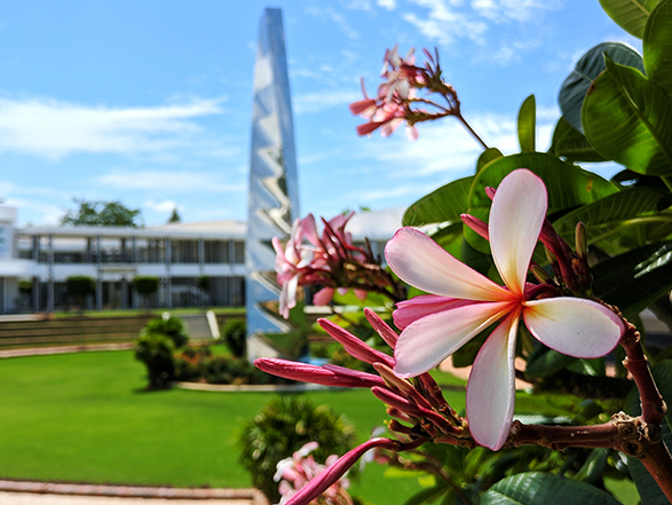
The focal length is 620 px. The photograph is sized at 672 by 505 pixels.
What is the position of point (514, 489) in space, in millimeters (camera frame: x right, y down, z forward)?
(176, 235, 624)

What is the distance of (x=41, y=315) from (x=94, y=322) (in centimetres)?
322

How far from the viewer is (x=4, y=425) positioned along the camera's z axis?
6873mm

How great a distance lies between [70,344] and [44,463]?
1148 centimetres

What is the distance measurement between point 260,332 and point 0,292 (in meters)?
16.6

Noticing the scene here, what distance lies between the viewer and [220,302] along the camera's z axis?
30.2 metres

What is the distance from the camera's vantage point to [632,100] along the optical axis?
0.57 m

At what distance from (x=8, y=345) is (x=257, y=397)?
9262 mm

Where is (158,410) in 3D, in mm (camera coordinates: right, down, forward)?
(-2275, 2026, 7754)

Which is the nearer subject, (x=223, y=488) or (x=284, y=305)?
(x=284, y=305)

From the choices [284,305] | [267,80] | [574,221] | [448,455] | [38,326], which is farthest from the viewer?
[38,326]

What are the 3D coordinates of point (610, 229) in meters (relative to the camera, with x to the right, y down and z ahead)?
(0.27, -0.02, 0.63)

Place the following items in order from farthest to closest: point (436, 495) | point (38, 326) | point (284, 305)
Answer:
point (38, 326) → point (436, 495) → point (284, 305)

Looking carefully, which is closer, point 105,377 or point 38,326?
point 105,377

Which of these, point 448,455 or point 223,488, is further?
point 223,488

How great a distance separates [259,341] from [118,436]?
3498mm

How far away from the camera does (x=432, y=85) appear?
84cm

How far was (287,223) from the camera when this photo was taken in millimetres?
9677

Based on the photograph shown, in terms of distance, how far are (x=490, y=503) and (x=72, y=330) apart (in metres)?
18.8

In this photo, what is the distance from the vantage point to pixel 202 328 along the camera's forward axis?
21.1 metres

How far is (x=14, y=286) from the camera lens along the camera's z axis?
23.0m

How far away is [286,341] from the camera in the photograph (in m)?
9.47

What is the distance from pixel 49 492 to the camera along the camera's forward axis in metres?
4.71
